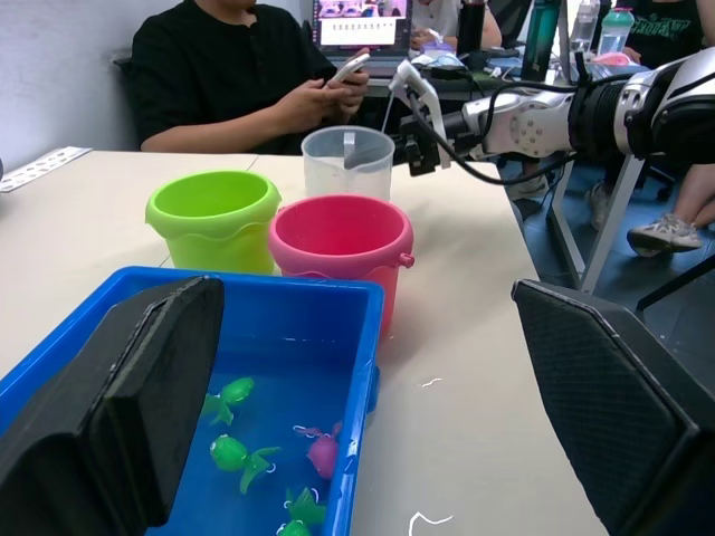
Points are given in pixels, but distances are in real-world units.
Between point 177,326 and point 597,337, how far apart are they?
68 mm

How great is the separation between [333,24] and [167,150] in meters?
0.75

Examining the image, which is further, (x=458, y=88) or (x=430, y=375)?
(x=458, y=88)

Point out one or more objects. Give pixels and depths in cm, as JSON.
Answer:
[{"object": "seated person", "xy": [241, 72], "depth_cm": 96.2}]

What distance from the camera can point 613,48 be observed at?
125.1 centimetres

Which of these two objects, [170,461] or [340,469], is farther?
[340,469]

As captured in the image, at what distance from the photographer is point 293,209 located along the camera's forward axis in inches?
14.76

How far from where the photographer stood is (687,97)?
30.9cm

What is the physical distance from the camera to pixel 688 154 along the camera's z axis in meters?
0.32

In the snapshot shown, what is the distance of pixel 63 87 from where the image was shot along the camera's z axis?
789mm

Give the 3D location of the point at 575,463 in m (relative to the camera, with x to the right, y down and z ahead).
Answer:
(0.040, 0.035, 0.078)

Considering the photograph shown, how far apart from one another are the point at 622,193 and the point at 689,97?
3.396 feet

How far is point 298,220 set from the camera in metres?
0.38

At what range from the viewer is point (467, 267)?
43.3cm

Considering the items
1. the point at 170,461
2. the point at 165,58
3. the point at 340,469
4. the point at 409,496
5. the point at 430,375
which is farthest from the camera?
the point at 165,58

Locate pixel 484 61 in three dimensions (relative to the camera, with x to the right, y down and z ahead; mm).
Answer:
(362, -578, 1197)

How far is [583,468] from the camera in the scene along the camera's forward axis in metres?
0.07

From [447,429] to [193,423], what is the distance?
0.799 ft
